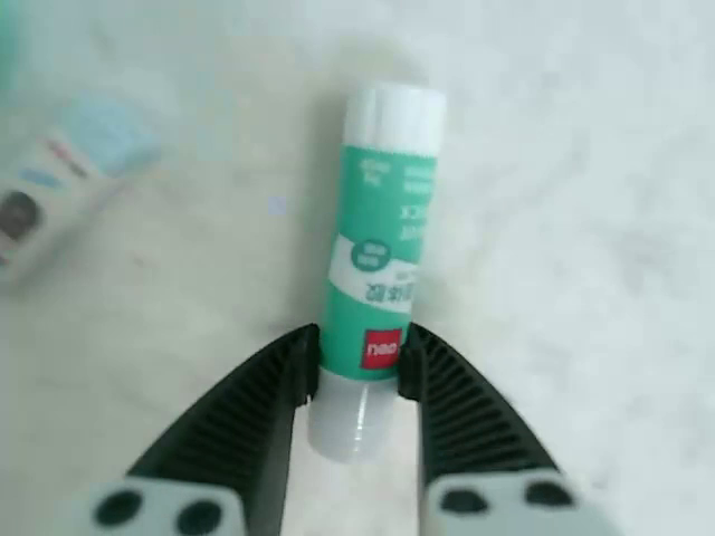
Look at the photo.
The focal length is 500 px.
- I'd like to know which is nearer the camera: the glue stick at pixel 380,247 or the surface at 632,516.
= glue stick at pixel 380,247
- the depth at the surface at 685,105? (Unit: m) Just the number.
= 0.122
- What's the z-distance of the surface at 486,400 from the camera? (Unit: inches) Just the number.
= 4.1
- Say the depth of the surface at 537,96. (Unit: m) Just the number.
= 0.121
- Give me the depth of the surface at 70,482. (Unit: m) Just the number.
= 0.154
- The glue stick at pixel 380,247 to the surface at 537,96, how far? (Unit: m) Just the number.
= 0.052
